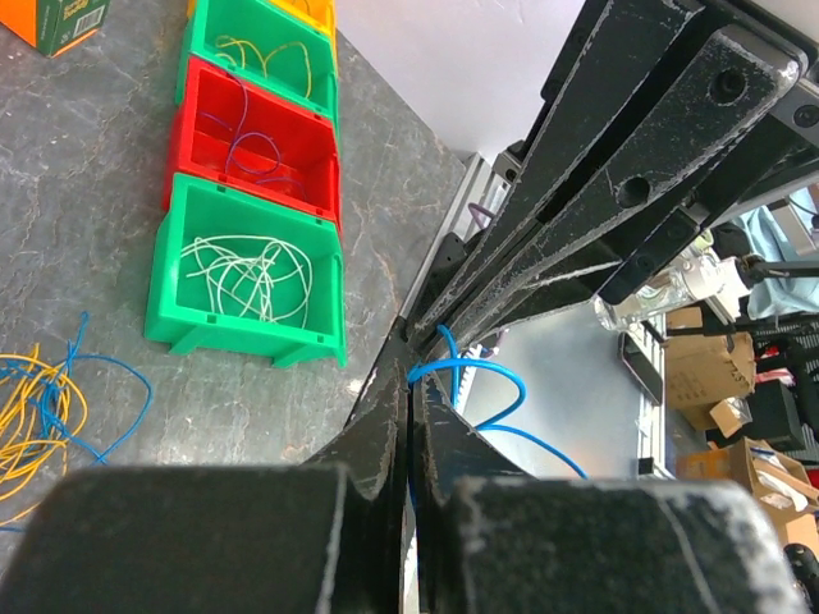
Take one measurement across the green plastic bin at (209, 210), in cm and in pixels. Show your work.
Actual size ~ 12.8 cm
Opposite edges: (244, 351), (264, 200)
Size in the image = sqrt((264 - 244)**2 + (351 - 200)**2) = 152 px
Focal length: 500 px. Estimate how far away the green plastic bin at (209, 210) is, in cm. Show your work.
Depth = focal length * actual size / size in the image = 500 * 12.8 / 152 = 42.1 cm
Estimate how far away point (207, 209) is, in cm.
40.5
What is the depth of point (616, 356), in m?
0.903
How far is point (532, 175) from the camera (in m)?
0.151
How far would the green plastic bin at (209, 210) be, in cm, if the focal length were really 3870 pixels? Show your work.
Depth = focal length * actual size / size in the image = 3870 * 12.8 / 152 = 325.9 cm
